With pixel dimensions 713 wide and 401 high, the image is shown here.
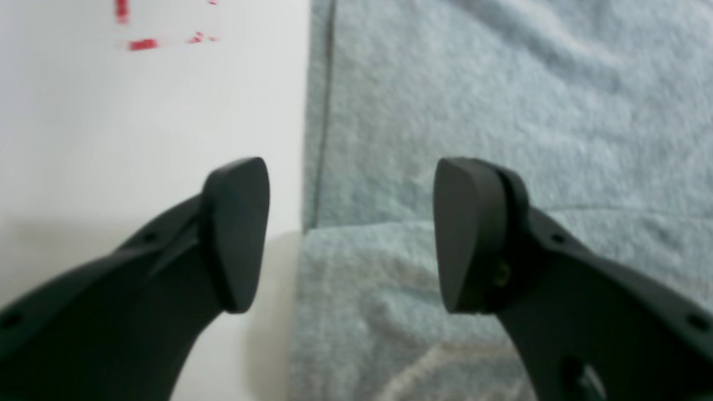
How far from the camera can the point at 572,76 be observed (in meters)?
0.24

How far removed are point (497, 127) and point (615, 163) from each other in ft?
0.25

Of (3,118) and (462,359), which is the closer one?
(462,359)

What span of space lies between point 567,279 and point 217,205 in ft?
0.24

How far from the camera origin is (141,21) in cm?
28.7

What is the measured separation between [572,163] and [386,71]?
137mm

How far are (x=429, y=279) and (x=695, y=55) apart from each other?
0.23 meters

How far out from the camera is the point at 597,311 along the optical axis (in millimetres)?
62

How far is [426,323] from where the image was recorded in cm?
22.8

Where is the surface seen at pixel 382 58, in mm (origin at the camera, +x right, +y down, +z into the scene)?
(19, -100, 257)

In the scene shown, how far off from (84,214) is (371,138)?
219 millimetres

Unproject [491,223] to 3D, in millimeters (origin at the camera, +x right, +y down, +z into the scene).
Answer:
(29, 5, 78)

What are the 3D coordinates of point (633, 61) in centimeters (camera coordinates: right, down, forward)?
(18.1, -9.1, 23.3)

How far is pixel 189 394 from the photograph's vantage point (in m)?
0.24

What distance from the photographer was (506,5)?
0.810ft

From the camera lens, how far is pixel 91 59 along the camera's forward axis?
0.29m

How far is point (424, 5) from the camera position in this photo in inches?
10.10

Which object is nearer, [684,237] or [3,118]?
[684,237]

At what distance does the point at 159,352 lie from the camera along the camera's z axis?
73 millimetres

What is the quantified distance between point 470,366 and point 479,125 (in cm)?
15.4
